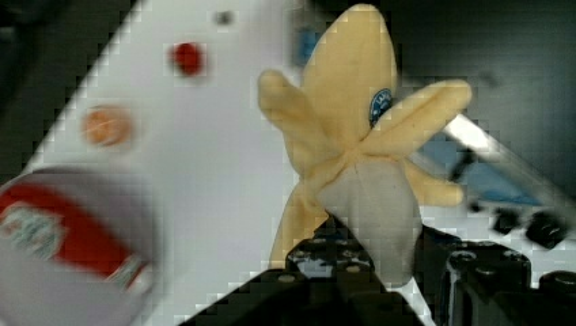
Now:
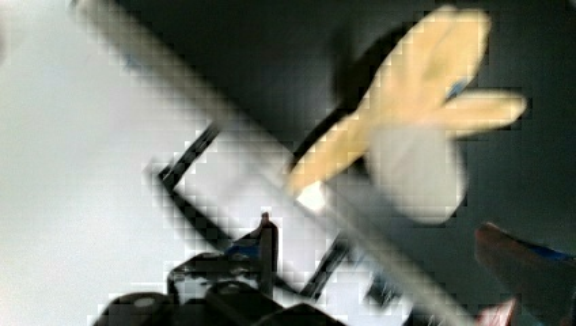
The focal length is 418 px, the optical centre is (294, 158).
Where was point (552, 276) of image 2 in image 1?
on the gripper
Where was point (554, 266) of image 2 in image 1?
on the gripper
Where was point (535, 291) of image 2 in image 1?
on the gripper
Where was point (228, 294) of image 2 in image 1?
on the gripper
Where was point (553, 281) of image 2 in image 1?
on the gripper
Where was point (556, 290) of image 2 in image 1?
on the gripper
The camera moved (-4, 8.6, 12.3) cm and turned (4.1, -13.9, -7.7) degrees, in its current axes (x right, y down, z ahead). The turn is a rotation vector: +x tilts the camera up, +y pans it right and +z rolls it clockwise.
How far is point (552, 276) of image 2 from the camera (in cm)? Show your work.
Match in image 1: it moves with the camera, so can't triangulate
Estimated depth ≈ 12.3 cm
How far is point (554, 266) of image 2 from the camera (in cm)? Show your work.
Match in image 1: it moves with the camera, so can't triangulate
Estimated depth ≈ 12.3 cm
